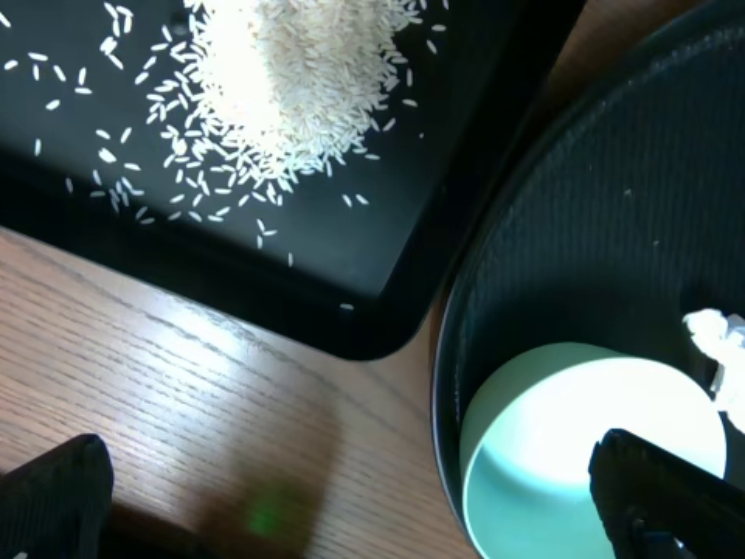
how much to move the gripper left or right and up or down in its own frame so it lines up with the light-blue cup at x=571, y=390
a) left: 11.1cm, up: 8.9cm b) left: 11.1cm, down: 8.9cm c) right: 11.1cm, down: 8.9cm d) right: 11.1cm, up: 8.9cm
c) right: 11.1cm, down: 8.9cm
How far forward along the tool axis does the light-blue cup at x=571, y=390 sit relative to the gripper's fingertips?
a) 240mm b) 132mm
b) 132mm
